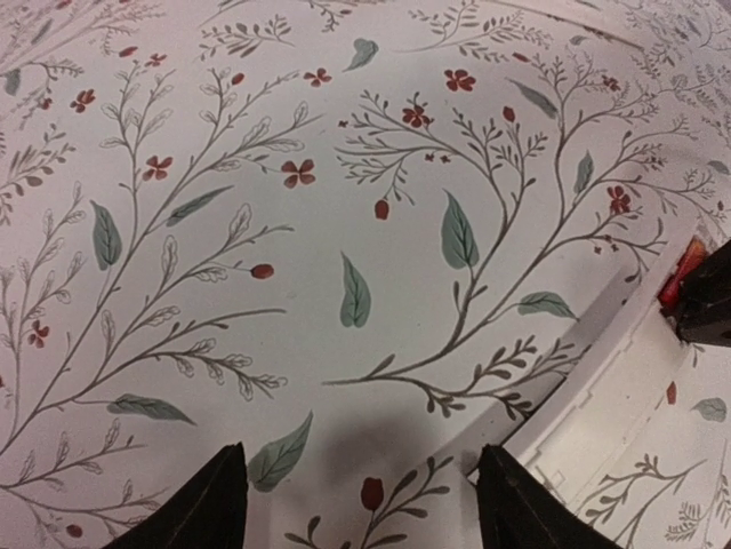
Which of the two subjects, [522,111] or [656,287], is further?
[522,111]

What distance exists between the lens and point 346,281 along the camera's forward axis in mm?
135

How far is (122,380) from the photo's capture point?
0.118m

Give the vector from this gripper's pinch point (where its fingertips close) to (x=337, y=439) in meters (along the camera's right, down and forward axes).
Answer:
(-0.008, 0.003, 0.024)

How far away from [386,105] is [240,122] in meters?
0.064

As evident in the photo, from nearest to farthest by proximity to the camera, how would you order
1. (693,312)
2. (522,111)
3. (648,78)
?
(693,312) → (522,111) → (648,78)

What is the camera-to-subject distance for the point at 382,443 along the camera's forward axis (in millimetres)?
118

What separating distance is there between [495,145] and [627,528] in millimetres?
173

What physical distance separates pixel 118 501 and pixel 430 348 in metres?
0.126

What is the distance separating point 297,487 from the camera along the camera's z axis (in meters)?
0.112

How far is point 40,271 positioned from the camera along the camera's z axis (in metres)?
0.129

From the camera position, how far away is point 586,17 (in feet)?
0.678

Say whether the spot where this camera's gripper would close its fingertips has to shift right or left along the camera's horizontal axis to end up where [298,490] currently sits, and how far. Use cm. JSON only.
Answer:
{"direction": "left", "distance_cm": 2.1}

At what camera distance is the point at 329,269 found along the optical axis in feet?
0.447

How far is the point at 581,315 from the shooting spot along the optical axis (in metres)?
0.136

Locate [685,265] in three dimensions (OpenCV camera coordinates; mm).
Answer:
(128, -1, 117)

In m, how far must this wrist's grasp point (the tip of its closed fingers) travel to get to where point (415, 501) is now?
0.035

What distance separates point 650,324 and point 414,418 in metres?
0.091

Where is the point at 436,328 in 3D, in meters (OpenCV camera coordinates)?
(0.026, 0.021, 0.131)

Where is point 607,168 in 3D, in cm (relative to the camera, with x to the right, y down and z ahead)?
(11.9, -4.9, 16.0)

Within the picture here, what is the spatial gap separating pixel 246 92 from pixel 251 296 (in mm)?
97

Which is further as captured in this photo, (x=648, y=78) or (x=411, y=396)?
(x=648, y=78)

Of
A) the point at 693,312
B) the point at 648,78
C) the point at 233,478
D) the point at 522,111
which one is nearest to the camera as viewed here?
the point at 233,478

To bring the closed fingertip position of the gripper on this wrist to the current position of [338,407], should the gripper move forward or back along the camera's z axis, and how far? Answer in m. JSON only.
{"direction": "forward", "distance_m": 0.027}

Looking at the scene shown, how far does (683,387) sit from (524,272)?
97 mm

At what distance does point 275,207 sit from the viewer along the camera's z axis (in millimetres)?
143
